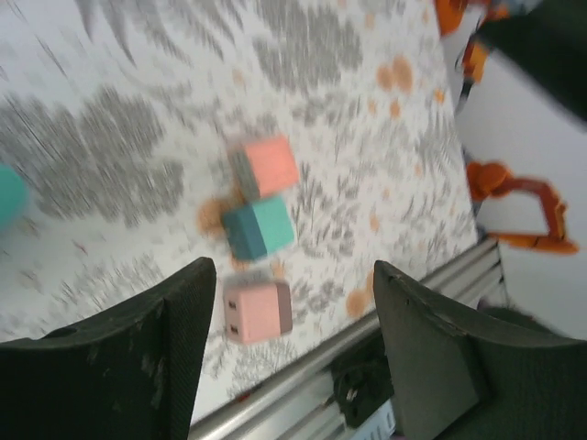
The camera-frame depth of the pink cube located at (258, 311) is 26 cm.
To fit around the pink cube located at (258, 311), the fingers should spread 5 cm.
